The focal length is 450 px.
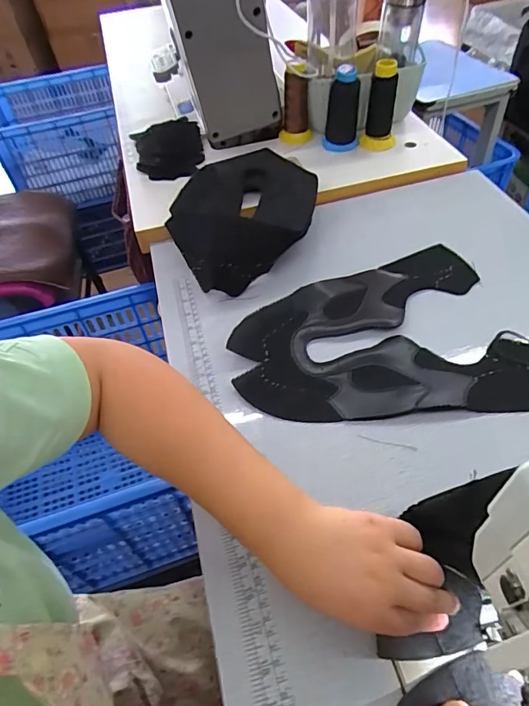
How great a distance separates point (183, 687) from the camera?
1.556 feet

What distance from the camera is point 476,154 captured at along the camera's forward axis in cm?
110.3

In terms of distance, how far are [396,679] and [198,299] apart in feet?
1.469

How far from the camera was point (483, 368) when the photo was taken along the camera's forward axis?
1.580ft

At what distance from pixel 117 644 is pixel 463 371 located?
1.491 ft

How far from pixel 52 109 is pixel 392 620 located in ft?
6.154

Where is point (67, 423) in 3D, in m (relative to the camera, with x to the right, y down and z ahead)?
(-0.140, 0.050, 0.319)

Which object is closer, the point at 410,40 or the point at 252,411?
the point at 252,411

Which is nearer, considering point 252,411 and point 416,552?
point 416,552

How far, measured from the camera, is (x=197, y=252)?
0.564m

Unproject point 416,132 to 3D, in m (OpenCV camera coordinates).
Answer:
(0.269, -0.391, 0.798)

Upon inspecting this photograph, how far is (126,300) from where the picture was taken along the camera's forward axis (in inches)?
33.08

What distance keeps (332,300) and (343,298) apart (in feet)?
0.043

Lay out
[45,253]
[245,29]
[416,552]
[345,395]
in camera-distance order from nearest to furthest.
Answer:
[416,552] → [345,395] → [245,29] → [45,253]

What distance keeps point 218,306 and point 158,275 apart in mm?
110

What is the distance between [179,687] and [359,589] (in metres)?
0.298

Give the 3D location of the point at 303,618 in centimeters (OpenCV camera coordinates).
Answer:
(3.1, 20.8, 35.3)

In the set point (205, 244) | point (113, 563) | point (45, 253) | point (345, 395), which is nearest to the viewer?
point (345, 395)

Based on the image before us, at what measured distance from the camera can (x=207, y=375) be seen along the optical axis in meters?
0.515

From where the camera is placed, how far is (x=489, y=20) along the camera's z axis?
1973 mm

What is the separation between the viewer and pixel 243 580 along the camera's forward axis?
0.375m

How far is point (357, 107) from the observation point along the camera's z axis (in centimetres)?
74.3

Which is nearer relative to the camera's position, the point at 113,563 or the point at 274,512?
the point at 274,512
